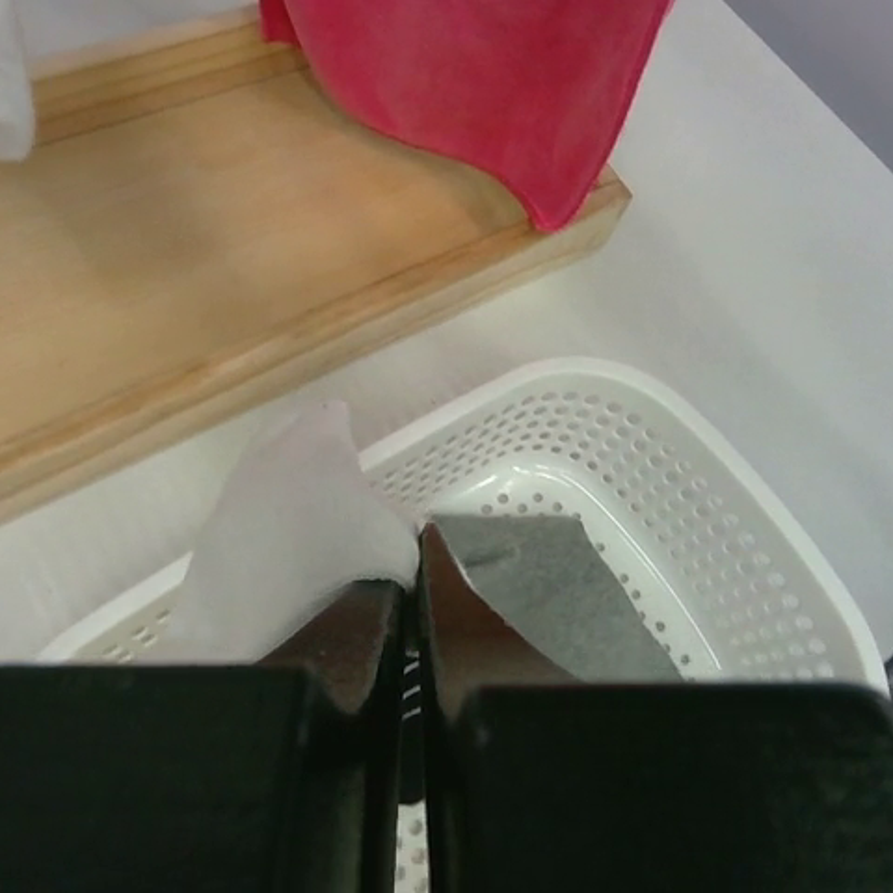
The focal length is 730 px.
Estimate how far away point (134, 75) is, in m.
0.446
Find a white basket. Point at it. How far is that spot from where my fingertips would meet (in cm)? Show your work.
Where the fingertips would meet: pixel (408, 541), depth ≈ 14.9 cm
White basket: pixel (581, 438), depth ≈ 40.1 cm
Ahead = object depth - fingertip depth = 40.1 - 14.9 = 25.2 cm
Right of the fingertips ≈ 9.2 cm
Down from the fingertips ≈ -2.5 cm
Total distance = sqrt(ahead^2 + right^2 + down^2) = sqrt(25.2^2 + 9.2^2 + (-2.5)^2) = 26.9 cm
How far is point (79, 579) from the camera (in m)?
0.362
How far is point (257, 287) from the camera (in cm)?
43.9
